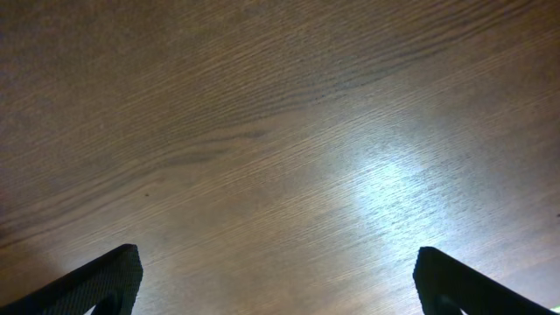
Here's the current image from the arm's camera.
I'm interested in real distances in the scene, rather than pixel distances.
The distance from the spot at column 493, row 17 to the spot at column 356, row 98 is 127 mm.
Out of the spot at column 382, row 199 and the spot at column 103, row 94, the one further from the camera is the spot at column 382, row 199.
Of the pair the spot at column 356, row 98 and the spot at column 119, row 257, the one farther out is the spot at column 356, row 98.
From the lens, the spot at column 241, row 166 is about 253 mm away.
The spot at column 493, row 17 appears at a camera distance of 229 mm.
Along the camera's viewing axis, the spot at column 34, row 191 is 242 mm out.
